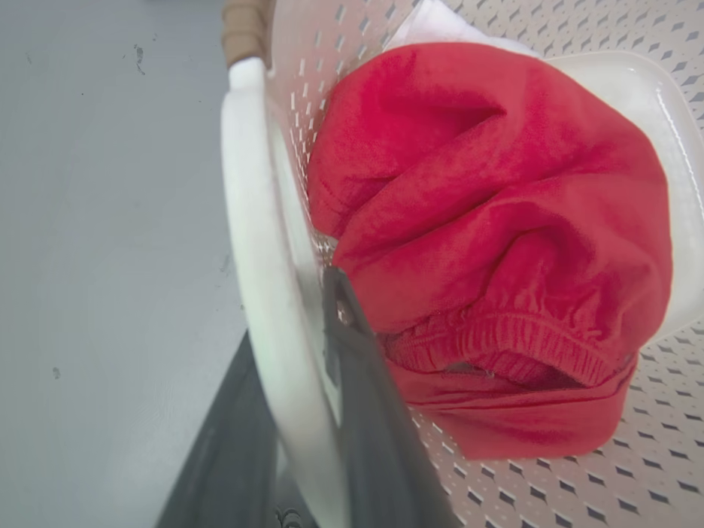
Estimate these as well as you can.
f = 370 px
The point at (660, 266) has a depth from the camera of 17 cm.
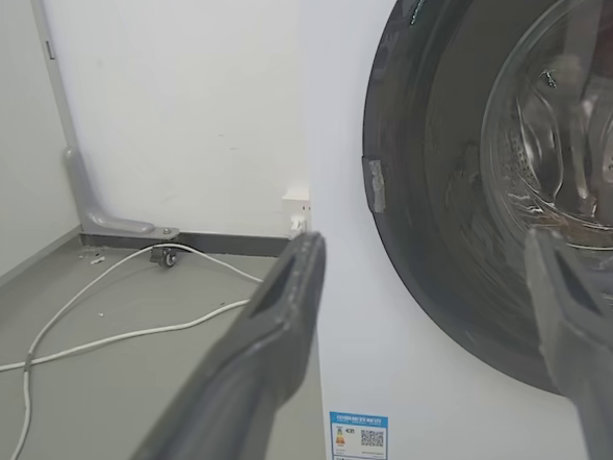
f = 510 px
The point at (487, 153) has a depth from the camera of 42 cm.
